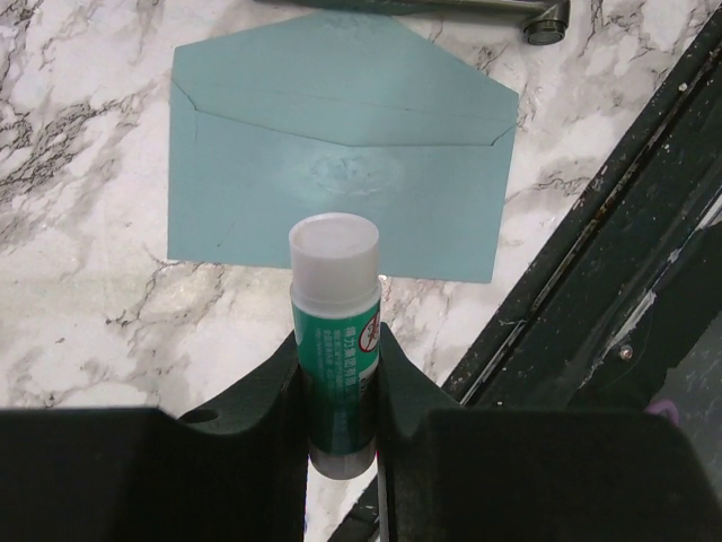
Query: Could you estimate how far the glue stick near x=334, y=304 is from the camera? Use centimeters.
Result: 8.7 centimeters
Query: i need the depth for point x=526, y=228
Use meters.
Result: 0.313 meters
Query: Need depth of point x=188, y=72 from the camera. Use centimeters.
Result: 26.7 centimeters
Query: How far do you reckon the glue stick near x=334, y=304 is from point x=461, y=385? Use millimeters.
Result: 271 millimeters
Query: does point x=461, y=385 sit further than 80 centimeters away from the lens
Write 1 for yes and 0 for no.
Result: 0
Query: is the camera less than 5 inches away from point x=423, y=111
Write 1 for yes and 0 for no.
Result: 0
